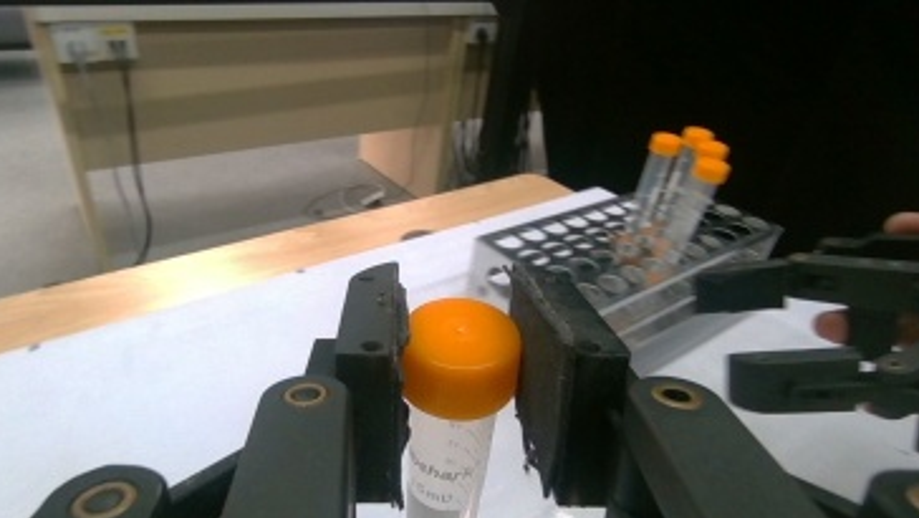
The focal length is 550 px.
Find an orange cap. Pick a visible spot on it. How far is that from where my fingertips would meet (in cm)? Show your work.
Where the fingertips would meet: pixel (446, 312), depth: about 11.2 cm
Orange cap: pixel (463, 347), depth: about 9.4 cm
Forward = object depth - fingertip depth = 9.4 - 11.2 = -1.8 cm
Right of the fingertips: about 0.1 cm
Down from the fingertips: about 0.6 cm
Distance = sqrt(forward^2 + right^2 + down^2) = sqrt((-1.8)^2 + 0.1^2 + 0.6^2) = 1.9 cm
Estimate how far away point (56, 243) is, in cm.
175.4
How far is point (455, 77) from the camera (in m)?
1.835
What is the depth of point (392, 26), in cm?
162.9
